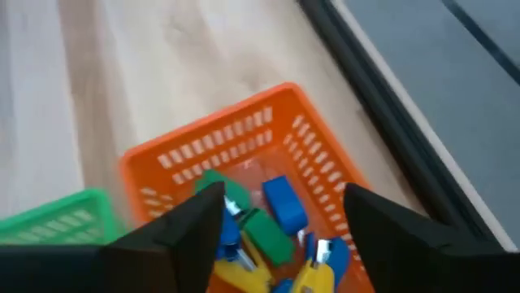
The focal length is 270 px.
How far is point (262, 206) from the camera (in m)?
0.19
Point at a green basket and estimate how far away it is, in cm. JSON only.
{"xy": [76, 220], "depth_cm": 14.5}
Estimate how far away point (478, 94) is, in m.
0.85
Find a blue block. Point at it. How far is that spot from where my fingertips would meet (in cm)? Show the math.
Where the fingertips would meet: pixel (286, 193), depth ≈ 10.9 cm
Blue block: pixel (280, 194), depth ≈ 17.5 cm
Ahead = object depth - fingertip depth = 17.5 - 10.9 = 6.6 cm
Right of the fingertips ≈ 0.3 cm
Down from the fingertips ≈ 1.3 cm
Total distance = √(ahead² + right² + down²) = √(6.6² + 0.3² + 1.3²) = 6.7 cm
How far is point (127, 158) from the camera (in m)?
0.14
